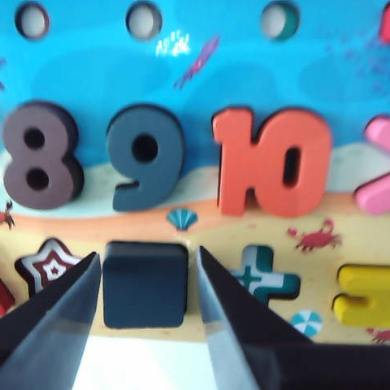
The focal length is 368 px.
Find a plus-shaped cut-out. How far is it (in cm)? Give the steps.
Pixel: (263, 273)
Edges: (243, 251), (288, 299)
Span in pixels = sqrt((288 - 243)^2 + (299 - 251)^2) = 66 px
Physical span: about 2.7 cm
Distance from the camera = focal length * physical span / span in pixels = 368 * 2.7 / 66 = 15.1 cm
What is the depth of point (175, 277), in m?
0.138
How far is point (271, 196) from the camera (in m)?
0.127
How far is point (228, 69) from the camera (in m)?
0.122
